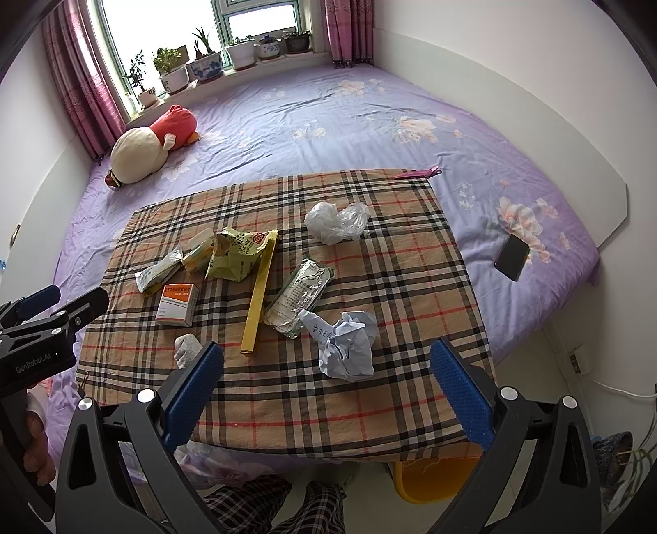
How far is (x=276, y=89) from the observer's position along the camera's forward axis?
1.24 m

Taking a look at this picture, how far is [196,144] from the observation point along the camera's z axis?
3.250ft

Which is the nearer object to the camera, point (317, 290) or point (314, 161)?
point (317, 290)

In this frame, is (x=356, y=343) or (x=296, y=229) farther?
(x=296, y=229)

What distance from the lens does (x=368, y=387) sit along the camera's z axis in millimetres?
216

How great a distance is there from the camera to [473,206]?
65.5cm

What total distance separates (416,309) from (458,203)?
1.842 feet

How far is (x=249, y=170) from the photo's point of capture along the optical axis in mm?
815

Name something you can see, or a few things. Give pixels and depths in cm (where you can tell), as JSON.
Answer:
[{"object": "crumpled paper ball", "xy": [349, 349], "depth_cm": 20.0}, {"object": "black phone", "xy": [511, 257], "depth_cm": 55.7}, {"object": "yellow strip", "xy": [259, 296], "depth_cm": 25.4}, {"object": "yellow bin", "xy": [427, 481]}, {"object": "clear plastic bag", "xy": [337, 222]}]

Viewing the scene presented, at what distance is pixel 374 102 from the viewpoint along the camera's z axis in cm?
105.5

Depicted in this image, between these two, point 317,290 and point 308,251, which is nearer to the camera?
point 317,290

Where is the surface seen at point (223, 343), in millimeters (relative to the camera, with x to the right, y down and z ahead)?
(-113, 79, 250)

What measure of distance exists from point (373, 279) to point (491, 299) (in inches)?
15.79

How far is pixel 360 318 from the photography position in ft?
0.71

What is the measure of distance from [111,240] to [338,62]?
1705 mm

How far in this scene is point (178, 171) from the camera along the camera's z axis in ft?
2.92

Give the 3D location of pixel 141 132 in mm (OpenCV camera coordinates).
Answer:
(-855, -635, 793)

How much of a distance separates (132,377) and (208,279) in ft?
0.56
